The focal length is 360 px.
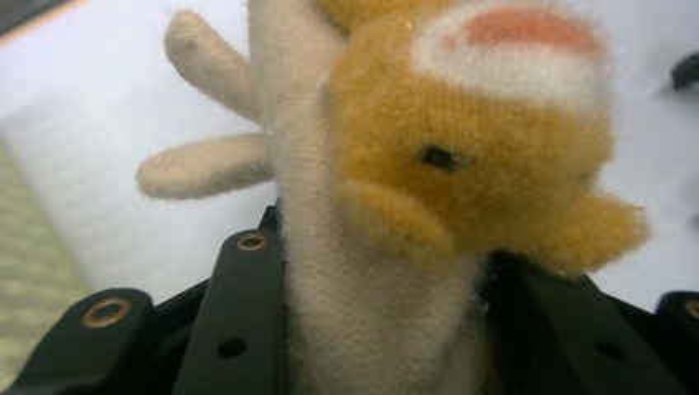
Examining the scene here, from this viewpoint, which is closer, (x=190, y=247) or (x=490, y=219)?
(x=490, y=219)

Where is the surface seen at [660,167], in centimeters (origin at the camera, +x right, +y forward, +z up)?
(18.3, 20.9, 1.8)

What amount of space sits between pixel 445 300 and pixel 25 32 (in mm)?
352

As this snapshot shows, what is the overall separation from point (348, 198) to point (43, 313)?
0.16 meters

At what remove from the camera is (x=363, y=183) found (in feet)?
0.22

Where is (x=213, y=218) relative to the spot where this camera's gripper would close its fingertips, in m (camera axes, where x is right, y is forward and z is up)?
(-0.089, 0.096, -0.010)

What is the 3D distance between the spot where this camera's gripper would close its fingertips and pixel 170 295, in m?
0.14

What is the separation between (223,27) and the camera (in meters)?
0.26

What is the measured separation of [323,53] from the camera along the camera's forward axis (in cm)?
8.1

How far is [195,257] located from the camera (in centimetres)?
20.0

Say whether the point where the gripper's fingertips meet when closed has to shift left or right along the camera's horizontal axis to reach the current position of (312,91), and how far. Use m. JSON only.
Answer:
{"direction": "left", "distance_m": 0.018}

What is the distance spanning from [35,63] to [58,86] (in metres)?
0.03

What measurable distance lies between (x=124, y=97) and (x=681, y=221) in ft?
1.14

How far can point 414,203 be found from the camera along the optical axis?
0.07 metres

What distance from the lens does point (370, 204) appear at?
0.212ft

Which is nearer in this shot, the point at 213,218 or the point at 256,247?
the point at 256,247

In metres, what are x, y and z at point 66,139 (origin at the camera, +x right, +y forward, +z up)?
(-0.183, 0.229, 0.038)

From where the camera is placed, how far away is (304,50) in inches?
3.23

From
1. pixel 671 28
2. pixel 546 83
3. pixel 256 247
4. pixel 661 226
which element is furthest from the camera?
pixel 671 28

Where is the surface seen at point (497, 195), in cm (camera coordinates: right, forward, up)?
(2.5, 6.2, 0.0)

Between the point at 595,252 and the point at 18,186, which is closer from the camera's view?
the point at 595,252

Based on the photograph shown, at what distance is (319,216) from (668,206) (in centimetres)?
22.6

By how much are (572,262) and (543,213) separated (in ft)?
0.04

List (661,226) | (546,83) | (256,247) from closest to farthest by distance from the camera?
(546,83)
(256,247)
(661,226)

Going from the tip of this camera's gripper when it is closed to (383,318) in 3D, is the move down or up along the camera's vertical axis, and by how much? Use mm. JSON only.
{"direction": "down", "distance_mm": 21}

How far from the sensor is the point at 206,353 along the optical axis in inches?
2.04

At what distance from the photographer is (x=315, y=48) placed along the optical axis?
82 millimetres
